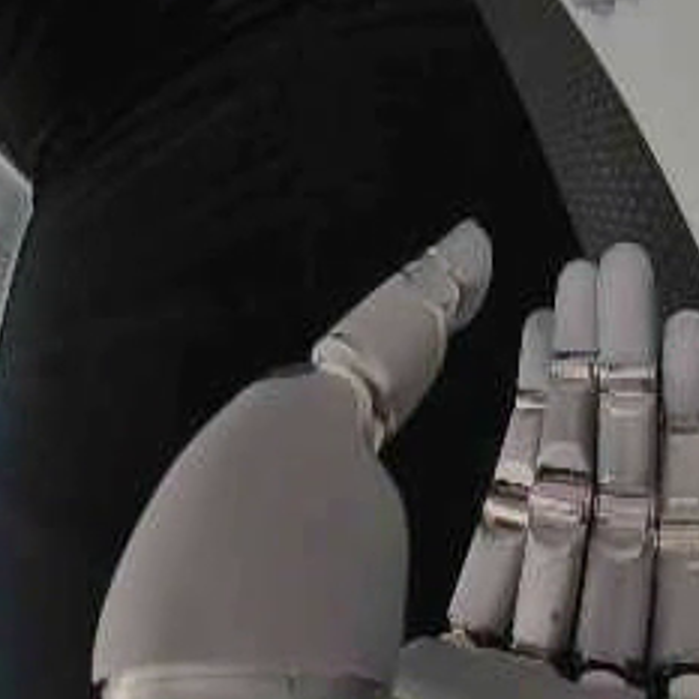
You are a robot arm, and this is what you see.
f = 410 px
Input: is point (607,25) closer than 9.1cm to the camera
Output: no
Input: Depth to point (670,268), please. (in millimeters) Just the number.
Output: 182
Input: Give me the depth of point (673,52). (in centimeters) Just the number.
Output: 13.3
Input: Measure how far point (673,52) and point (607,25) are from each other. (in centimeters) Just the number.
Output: 6.8
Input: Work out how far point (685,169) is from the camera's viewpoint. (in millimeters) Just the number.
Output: 148
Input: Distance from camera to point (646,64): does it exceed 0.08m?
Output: yes
